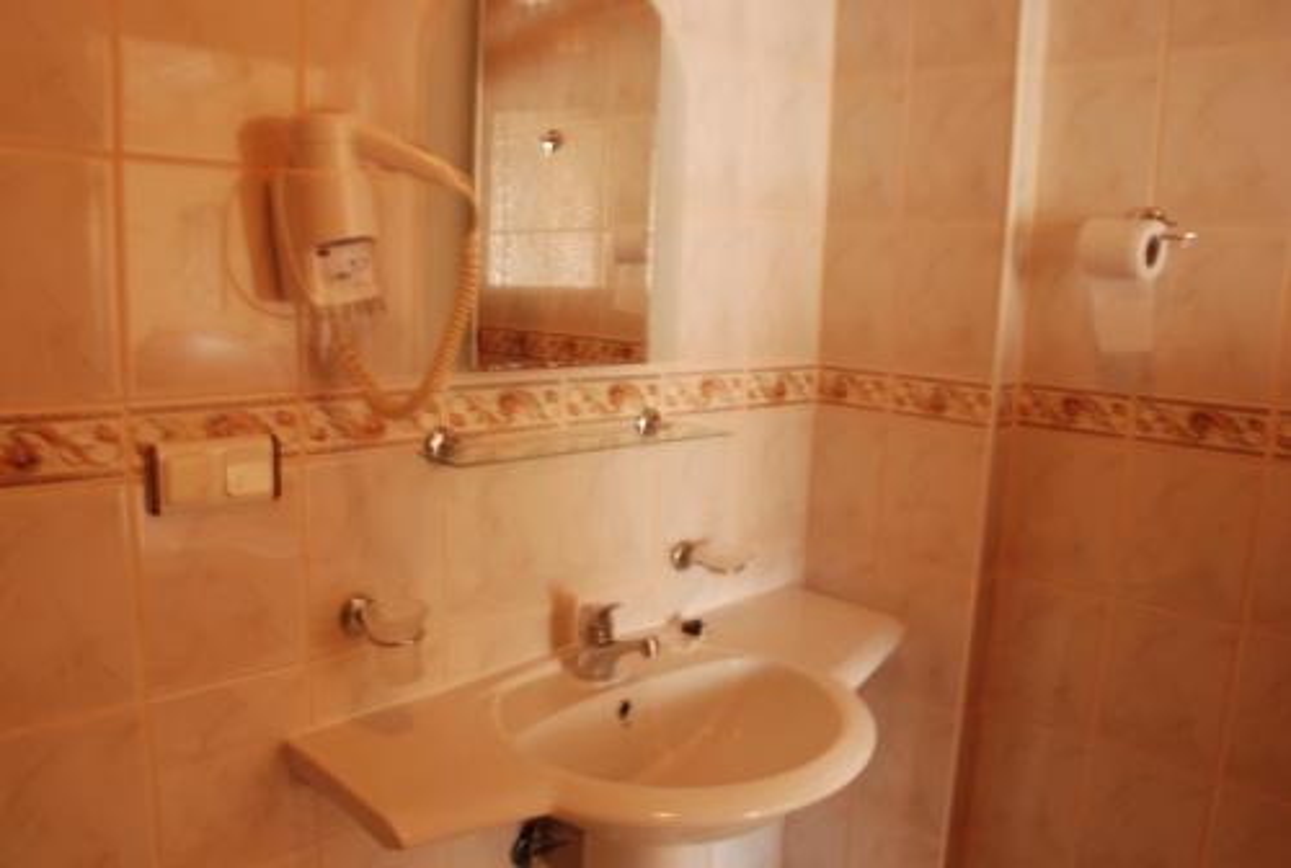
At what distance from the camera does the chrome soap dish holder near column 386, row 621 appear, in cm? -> It's roughly 159.7 cm from the lens.
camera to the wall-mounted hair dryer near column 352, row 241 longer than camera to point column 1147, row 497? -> no
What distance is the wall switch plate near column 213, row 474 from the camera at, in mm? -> Roughly 1481 mm from the viewpoint.
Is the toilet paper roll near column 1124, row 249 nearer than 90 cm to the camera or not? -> no
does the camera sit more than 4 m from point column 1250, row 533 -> no
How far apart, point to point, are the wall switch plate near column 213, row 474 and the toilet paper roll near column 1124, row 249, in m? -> Best guess: 1.245 m.
